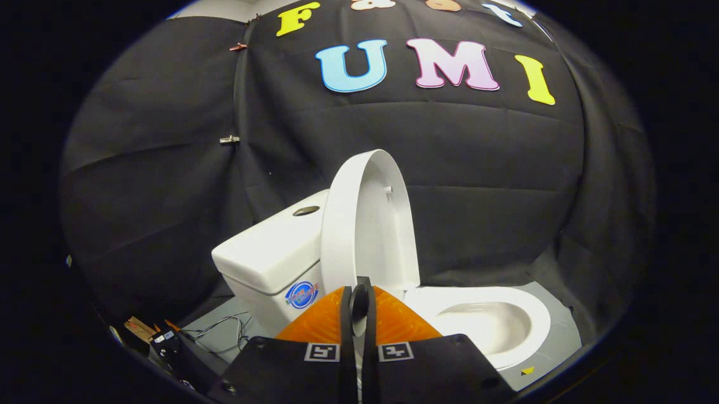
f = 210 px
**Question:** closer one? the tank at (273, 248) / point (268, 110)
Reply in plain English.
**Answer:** Measured from the camera, the closer of the tank at (273, 248) and point (268, 110) is the tank at (273, 248).

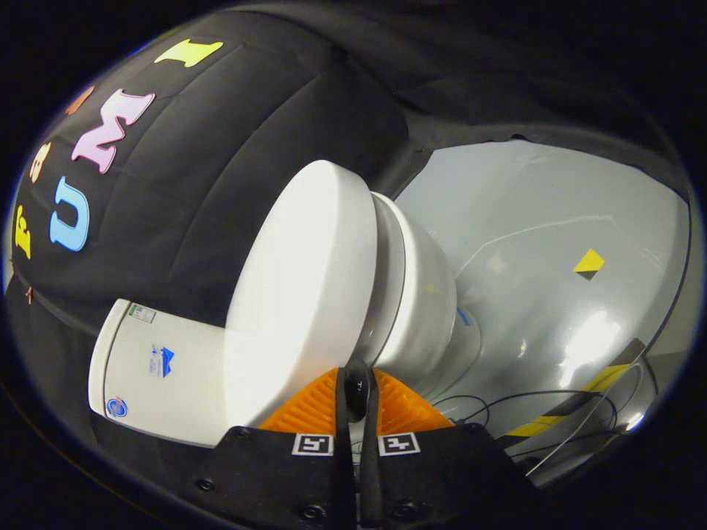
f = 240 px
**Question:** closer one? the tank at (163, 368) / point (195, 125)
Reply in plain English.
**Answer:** Measured from the camera, the closer of the tank at (163, 368) and point (195, 125) is the tank at (163, 368).

